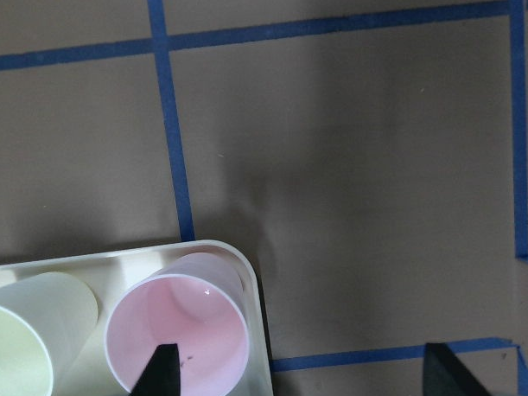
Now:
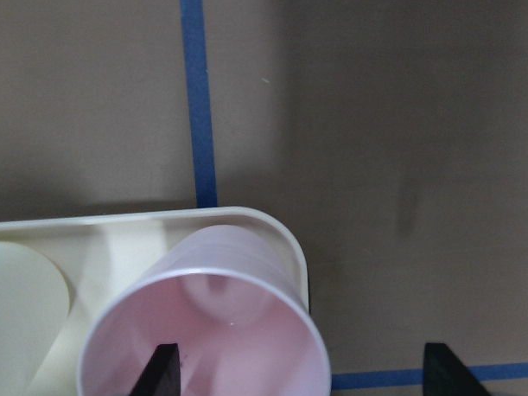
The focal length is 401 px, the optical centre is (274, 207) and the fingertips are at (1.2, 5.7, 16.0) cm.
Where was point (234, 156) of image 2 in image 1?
[205, 205]
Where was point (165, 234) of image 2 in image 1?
[160, 261]
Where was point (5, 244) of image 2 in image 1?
[53, 273]
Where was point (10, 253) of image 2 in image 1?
[58, 279]
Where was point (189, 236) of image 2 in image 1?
[175, 261]
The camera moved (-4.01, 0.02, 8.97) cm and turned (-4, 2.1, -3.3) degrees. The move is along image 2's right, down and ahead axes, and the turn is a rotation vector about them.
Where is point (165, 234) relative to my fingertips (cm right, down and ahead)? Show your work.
Same point in image 1: (160, 261)
Lens distortion: small
Without the rotation = (160, 261) rotated by (4, -2.1, 3.3) degrees = (143, 226)
Parallax in x = 143 − 165 = -22 px
Pixels from centre = 143 − 274 = -131 px
Depth = (focal length × move right − pixels from centre × move ahead) / parallax = (401 × (-4.01) − (-131) × 8.97) / (-22) = (-1608.01 − (-1175.07)) / (-22) = -432.94 / (-22) = 19.7 cm
Right of the camera = (x − centre x) × depth / focal length = (165 − 274) × 19.7 / 401 = -5.4 cm
Down from the camera = (y − centre y) × depth / focal length = (234 − 207) × 19.7 / 401 = 1.3 cm
Offset = (right, down, depth) − fingertips = (-5.4, 1.3, 19.7) − (1.2, 5.7, 16.0) = (-6.6, -4.4, 3.7) cm
Would the fingertips close on that exact spot? no
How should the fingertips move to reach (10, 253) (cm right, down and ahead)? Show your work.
Same point in image 1: (58, 279)
Lens distortion: small
Without the rotation = (58, 279) rotated by (4, -2.1, 3.3) degrees = (38, 239)
Parallax in x = 38 − 10 = 28 px
Pixels from centre = 38 − 274 = -236 px
Depth = (focal length × move right − pixels from centre × move ahead) / parallax = (401 × (-4.01) − (-236) × 8.97) / 28 = (-1608.01 − (-2116.92)) / 28 = 508.91 / 28 = 18.2 cm
Right of the camera = (x − centre x) × depth / focal length = (10 − 274) × 18.2 / 401 = -12.0 cm
Down from the camera = (y − centre y) × depth / focal length = (253 − 207) × 18.2 / 401 = 2.1 cm
Offset = (right, down, depth) − fingertips = (-12.0, 2.1, 18.2) − (1.2, 5.7, 16.0) = (-13.2, -3.6, 2.2) cm
Would the fingertips close on that exact spot? no
